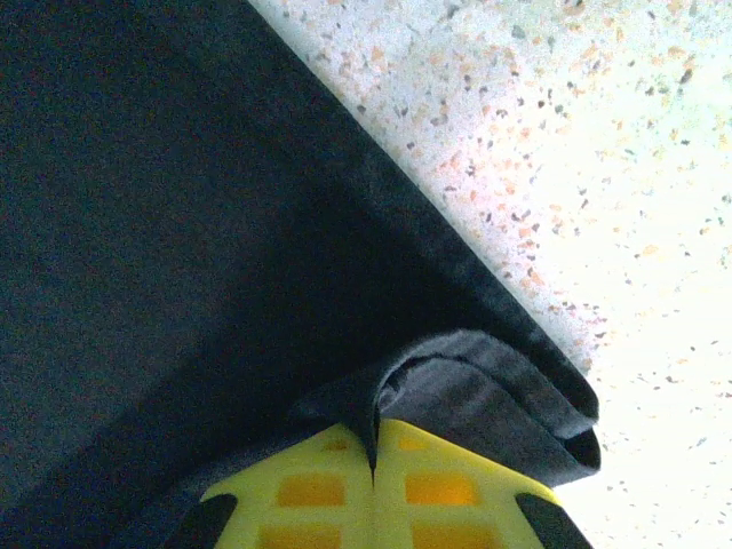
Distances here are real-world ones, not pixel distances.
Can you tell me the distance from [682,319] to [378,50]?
0.387ft

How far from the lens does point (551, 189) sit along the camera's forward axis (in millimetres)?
125

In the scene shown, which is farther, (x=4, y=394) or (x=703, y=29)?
(x=4, y=394)

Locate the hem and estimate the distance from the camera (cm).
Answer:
(480, 389), 13.8 cm

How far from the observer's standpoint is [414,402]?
13.9cm

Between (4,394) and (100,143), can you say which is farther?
(4,394)

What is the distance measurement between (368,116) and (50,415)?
0.505ft

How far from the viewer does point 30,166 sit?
0.447 ft

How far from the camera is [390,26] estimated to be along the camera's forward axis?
0.380ft

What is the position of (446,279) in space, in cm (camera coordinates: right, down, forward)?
(2.4, 0.0, 13.5)

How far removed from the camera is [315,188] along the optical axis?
0.434 feet

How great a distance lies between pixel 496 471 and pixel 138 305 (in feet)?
0.412

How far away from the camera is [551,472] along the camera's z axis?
0.143m

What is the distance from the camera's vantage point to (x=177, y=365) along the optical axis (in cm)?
15.2

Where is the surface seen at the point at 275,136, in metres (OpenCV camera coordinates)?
(-0.027, -0.041, 0.129)

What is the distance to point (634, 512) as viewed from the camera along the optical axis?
0.163 metres

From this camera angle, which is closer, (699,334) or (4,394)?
(699,334)

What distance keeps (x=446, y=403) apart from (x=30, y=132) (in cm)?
15.1
